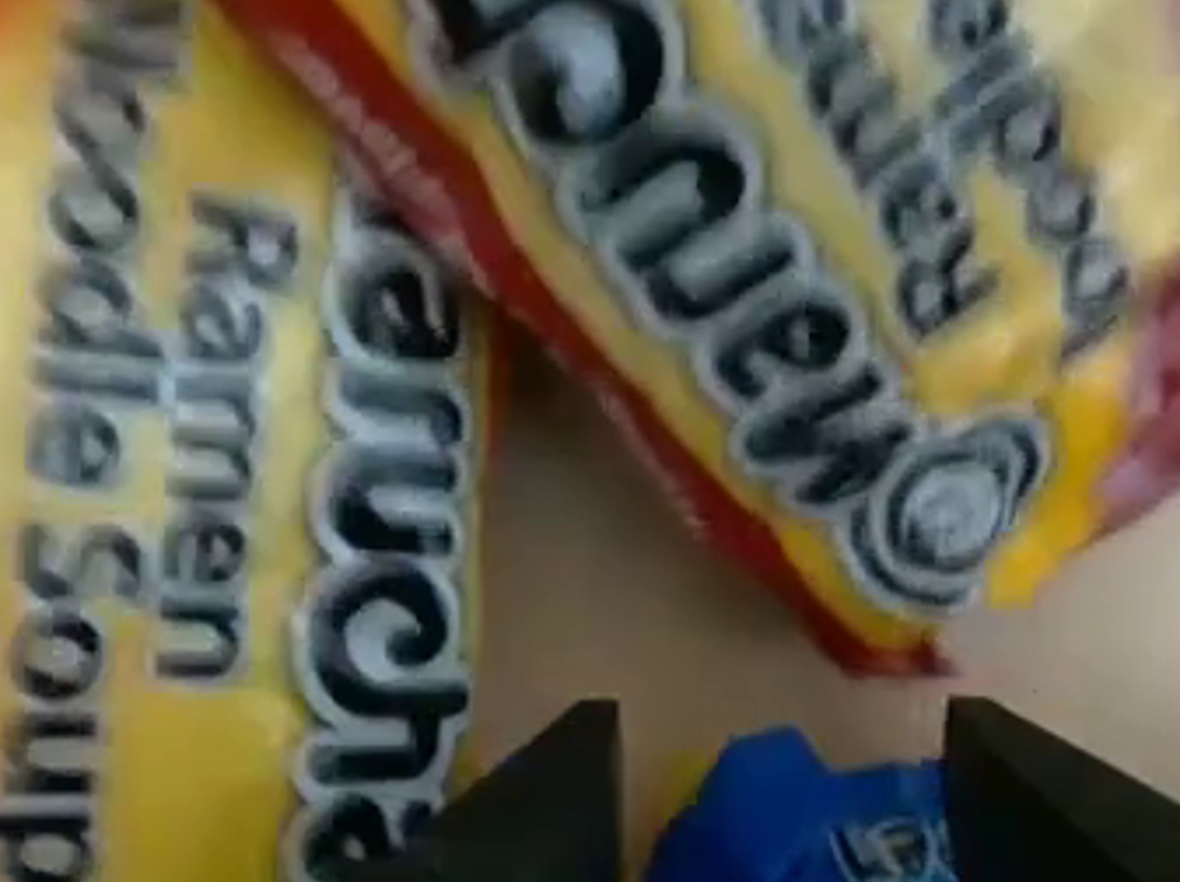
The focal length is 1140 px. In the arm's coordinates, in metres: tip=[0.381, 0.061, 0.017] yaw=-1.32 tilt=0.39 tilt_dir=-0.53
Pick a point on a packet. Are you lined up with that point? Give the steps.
Packet: pixel (33, 418)
Going straight down, the gripper lands at: (722, 685)
Gap right in the picture ≈ -0.063 m
Gap up in the picture ≈ 0.029 m
Picture right, in the arm's axes = (cos(yaw), sin(yaw)) = (cos(-1.32), sin(-1.32)) = (0.248, -0.969)
Picture up, in the arm's axes = (-sin(yaw), cos(yaw)) = (0.969, 0.248)
Move = gap right · picture right + gap up · picture up = -0.063 · (0.248, -0.969) + 0.029 · (0.969, 0.248) = (0.012, 0.068) m
Target = tip + move = (0.381, 0.061) + (0.012, 0.068) = (0.393, 0.129) m
Length of the move = √(0.012² + 0.068²) = 0.069 m
Lined up (within 0.02 m)? 0.069 ≥ 0.02, so no
